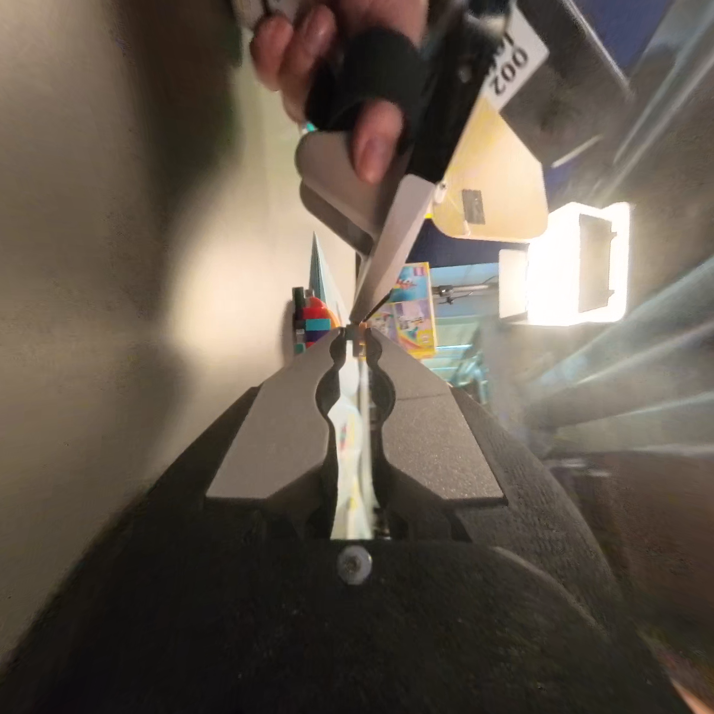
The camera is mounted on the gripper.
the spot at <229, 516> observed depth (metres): 0.061
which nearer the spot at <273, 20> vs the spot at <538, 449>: spot at <273, 20>
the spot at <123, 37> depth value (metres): 0.080
